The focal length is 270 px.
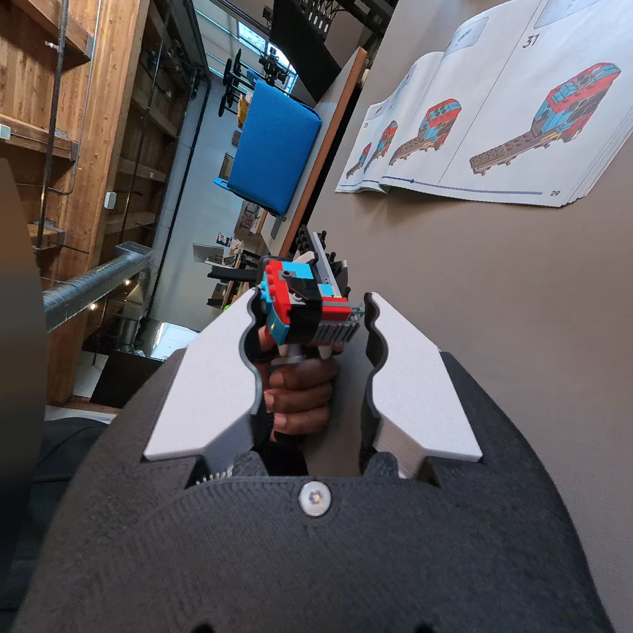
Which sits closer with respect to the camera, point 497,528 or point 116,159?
point 497,528

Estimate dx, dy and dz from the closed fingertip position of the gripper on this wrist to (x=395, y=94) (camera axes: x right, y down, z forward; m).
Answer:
(0.101, -0.265, 0.182)

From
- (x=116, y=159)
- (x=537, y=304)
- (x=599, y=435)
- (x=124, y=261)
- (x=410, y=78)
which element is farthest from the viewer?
(x=124, y=261)

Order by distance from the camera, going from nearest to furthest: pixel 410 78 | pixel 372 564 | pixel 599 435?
pixel 372 564 < pixel 599 435 < pixel 410 78

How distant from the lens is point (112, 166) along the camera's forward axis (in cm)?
385.6

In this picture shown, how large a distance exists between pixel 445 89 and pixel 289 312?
0.227m

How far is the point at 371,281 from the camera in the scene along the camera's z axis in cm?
26.2

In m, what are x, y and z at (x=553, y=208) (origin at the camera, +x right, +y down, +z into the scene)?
(0.115, -0.053, 0.129)

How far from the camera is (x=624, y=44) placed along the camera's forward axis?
0.121 metres

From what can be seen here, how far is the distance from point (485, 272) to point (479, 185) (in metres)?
0.066

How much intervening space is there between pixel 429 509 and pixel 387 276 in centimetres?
20.6

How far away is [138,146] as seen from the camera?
4.877 meters

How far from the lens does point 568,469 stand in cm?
9.7

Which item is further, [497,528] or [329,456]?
[329,456]

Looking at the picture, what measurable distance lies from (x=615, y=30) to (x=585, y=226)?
0.102 metres

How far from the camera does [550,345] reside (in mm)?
113

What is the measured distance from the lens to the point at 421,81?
10.20 inches

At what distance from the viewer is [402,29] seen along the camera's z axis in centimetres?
39.4

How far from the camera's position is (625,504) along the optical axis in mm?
83

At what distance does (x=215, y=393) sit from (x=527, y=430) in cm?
12.6

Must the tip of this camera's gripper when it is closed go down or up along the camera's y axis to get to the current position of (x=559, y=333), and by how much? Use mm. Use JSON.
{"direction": "down", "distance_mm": 22}

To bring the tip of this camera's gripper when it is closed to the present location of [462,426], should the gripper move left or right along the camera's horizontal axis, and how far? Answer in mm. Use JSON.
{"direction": "right", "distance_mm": 39}

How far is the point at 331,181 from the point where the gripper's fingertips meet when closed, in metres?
0.418

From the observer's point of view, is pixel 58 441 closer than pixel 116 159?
Yes

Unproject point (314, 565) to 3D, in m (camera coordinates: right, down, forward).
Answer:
(0.000, 0.040, 0.043)

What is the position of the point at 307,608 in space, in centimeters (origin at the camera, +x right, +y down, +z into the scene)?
(-0.1, 4.3, 3.9)

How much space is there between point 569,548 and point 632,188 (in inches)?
5.28
